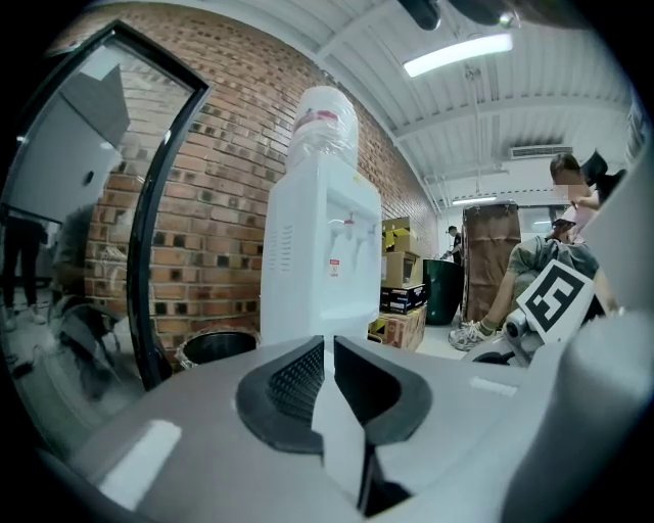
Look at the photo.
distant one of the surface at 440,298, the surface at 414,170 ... the surface at 414,170
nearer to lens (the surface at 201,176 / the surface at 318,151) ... the surface at 318,151
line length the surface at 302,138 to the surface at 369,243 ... 39.9 cm
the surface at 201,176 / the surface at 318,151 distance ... 47.8 cm
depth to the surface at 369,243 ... 48.1 cm
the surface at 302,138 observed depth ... 40.7 cm
